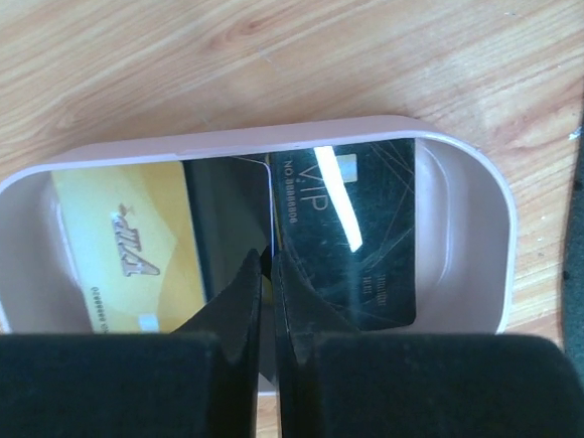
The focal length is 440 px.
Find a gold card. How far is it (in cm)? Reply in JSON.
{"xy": [123, 201], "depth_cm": 17.4}
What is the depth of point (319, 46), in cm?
16.7
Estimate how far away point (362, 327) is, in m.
0.186
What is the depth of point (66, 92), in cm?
18.0
